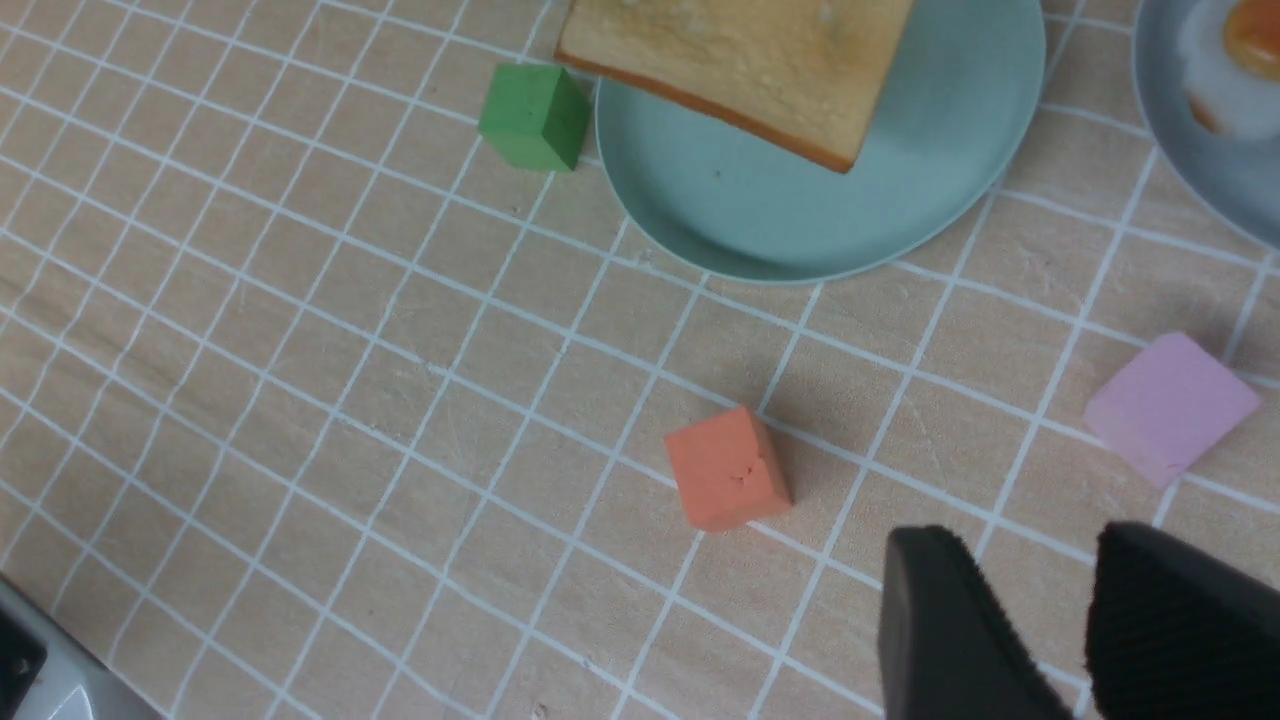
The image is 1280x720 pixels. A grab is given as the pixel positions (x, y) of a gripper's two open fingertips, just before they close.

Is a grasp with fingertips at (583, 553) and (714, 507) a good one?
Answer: No

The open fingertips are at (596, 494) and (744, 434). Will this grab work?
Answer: No

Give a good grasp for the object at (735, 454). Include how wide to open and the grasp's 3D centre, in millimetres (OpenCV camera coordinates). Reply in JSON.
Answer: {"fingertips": [[670, 500], [807, 450]], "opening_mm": 58, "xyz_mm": [30, 39, 354]}

